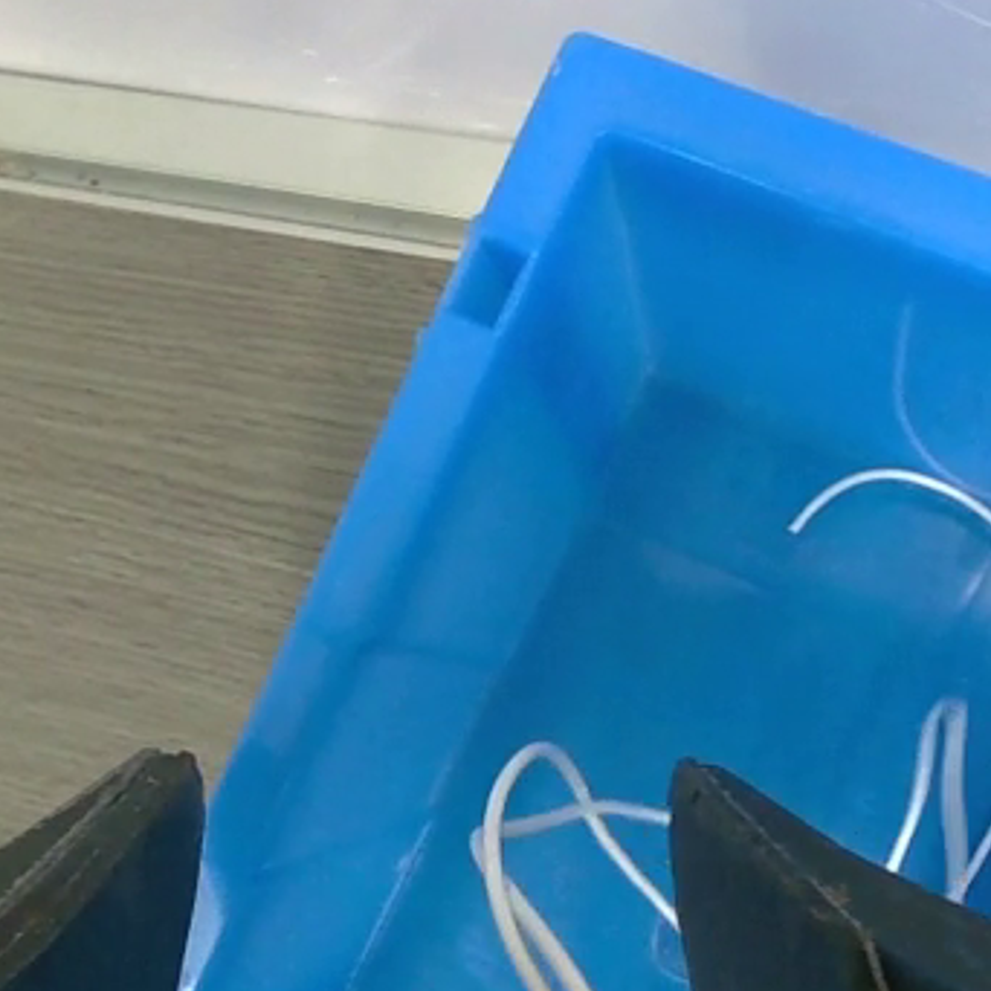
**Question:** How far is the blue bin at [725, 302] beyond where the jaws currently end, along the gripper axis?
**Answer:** 8.1 centimeters

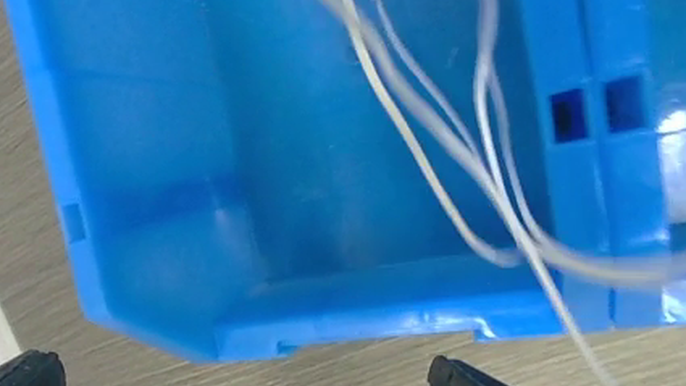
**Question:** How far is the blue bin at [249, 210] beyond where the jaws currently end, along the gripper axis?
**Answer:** 12.9 centimeters

